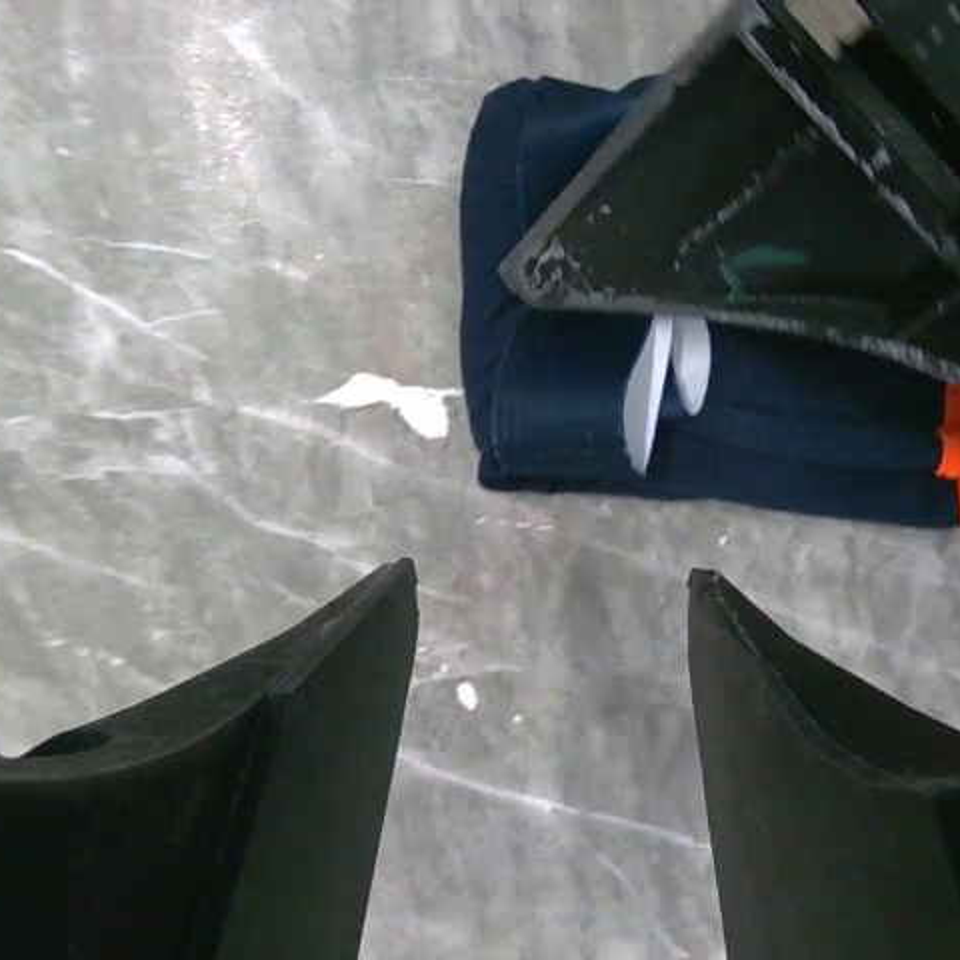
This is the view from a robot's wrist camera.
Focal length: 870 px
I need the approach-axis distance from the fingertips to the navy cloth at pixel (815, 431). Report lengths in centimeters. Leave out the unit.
5.5
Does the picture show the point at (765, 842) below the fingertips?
yes
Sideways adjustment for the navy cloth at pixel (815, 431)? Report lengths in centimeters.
6.0 to the right
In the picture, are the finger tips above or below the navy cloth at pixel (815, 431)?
below
